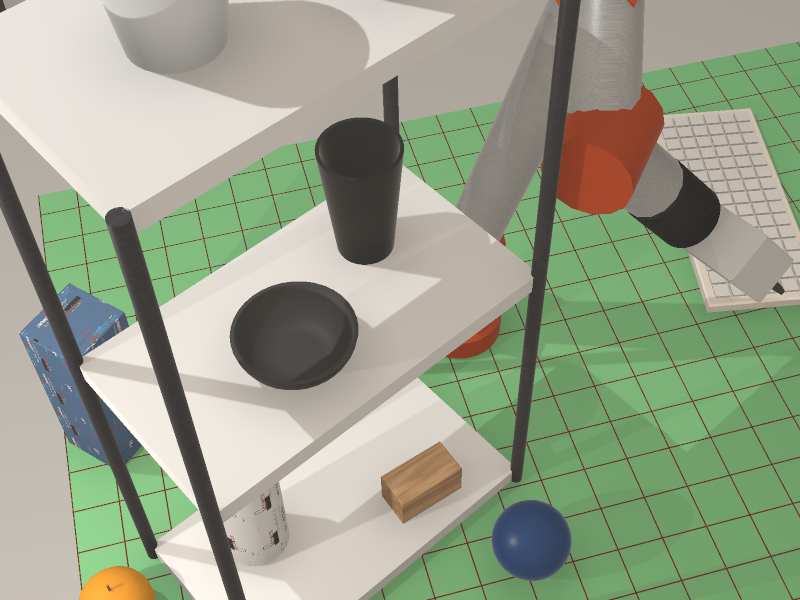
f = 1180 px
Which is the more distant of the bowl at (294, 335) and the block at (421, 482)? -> The block
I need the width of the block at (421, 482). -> 5 centimeters
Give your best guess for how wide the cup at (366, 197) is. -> 6 centimeters
